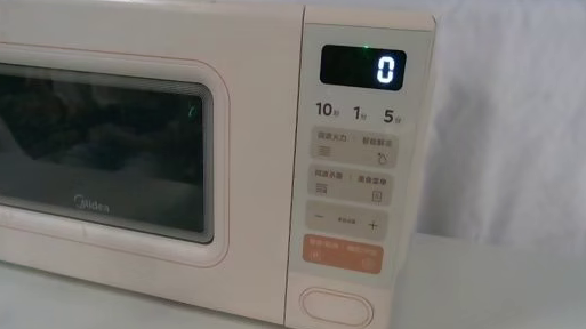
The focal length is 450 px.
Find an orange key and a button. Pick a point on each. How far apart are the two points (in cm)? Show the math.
Orange key: pixel (342, 255), depth ≈ 32.7 cm
Button: pixel (338, 306), depth ≈ 34.4 cm
Offset in the image plane ≈ 4.1 cm
Depth offset = 34.4 − 32.7 = 1.7 cm
Distance = √(offset in the image plane² + depth offset²) = √(4.1² + 1.7²) = 4.4 cm
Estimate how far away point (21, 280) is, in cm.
41.7
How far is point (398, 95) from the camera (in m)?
0.279
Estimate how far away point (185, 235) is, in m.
0.365
